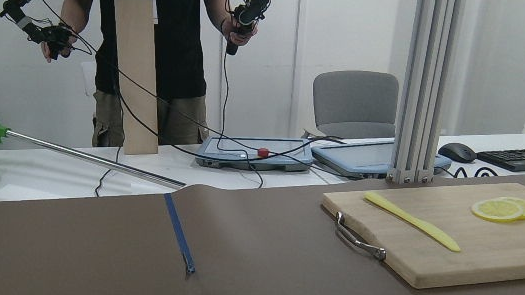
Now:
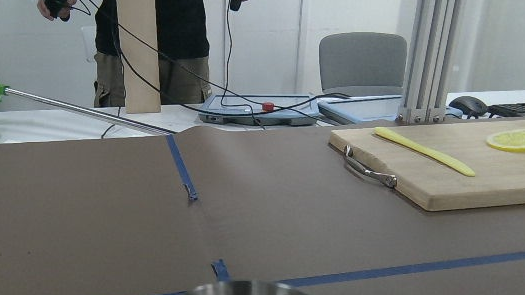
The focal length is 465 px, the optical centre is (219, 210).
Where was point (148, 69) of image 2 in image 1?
[147, 114]
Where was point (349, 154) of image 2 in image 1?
[341, 221]
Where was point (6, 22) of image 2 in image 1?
[7, 55]
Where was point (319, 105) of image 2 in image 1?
[312, 150]
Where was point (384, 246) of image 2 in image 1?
out of view
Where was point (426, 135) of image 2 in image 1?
[414, 201]
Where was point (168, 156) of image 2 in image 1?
[166, 219]
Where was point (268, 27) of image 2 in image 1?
[264, 63]
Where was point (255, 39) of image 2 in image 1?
[251, 74]
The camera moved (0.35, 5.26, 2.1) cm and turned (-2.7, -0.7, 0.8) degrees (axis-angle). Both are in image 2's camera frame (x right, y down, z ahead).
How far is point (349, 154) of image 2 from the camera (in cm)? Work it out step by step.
Match in image 1: (341, 221)
Lens distortion: small
Corrected for the turn = (341, 221) rotated by (2.7, 0.7, -0.8) degrees = (347, 197)
Parallax in y = 197 - 154 = 43 px
Pixels from centre = 197 - 210 = -13 px
Depth = (focal length * move down - pixels from centre * move ahead) / parallax = (465 * 5.26 - (-13) * 2.1) / 43 = (2445.9 - (-27.3)) / 43 = 2473.2 / 43 = 57.5 cm
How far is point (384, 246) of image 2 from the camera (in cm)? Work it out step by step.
Match in image 1: out of view, so can't triangulate
Depth by eye ~ 38.1 cm
